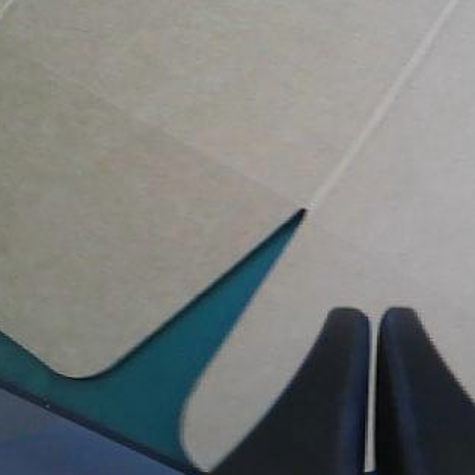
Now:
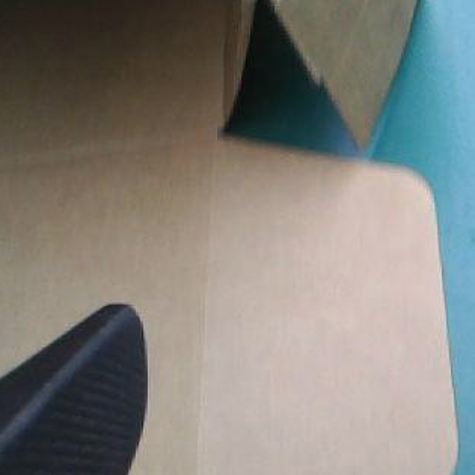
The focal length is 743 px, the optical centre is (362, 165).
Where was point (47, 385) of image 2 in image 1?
on the gripper
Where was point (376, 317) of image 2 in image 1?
out of view
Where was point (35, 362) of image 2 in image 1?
on the gripper
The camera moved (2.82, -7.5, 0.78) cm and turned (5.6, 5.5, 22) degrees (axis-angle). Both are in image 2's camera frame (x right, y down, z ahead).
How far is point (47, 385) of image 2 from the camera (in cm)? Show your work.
Same point in image 1: it moves with the camera, so can't triangulate
Depth ≈ 9.1 cm
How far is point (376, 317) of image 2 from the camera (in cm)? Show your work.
Same point in image 1: out of view, so can't triangulate
Depth ≈ 29.6 cm
